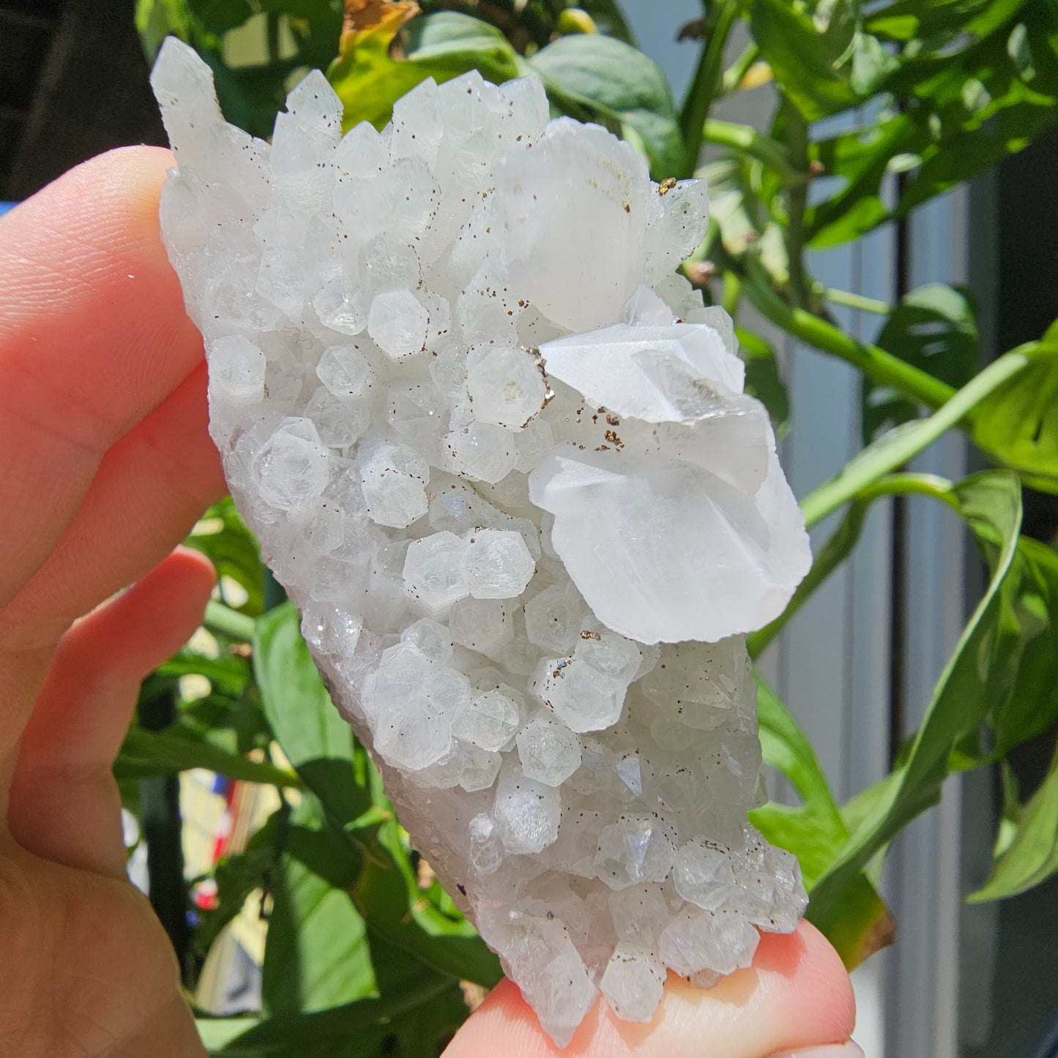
Prompt: Which sits further from the lens, the green stem at (907, 440) or the spot at pixel (692, 507)?
Response: The green stem at (907, 440).

Prompt: Using depth, how far is the spot at pixel (189, 613) from the green stem at (907, 440) (mm)?
Response: 125 mm.

Prompt: Tell me how far it is between the spot at pixel (369, 541) and the spot at pixel (692, 507). In mm, please.
Response: 37 mm.

Prompt: Which is closer to the camera if you compare the spot at pixel (189, 613) and the spot at pixel (339, 423)?
Response: The spot at pixel (339, 423).

Prompt: Camera distance of the spot at pixel (369, 541) (mm)?
Response: 163 mm.

